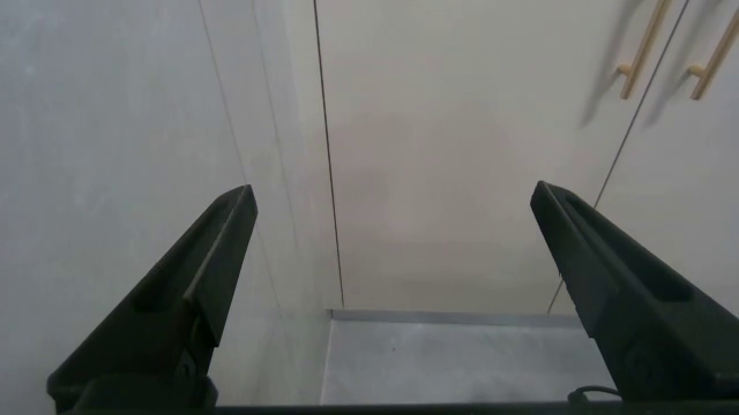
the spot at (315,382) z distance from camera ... 26.1 inches.
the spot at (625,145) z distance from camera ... 21.1 inches.
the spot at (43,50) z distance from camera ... 5.3 inches.
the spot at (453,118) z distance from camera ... 20.8 inches.
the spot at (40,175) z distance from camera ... 5.3 inches.
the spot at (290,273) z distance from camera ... 19.3 inches.
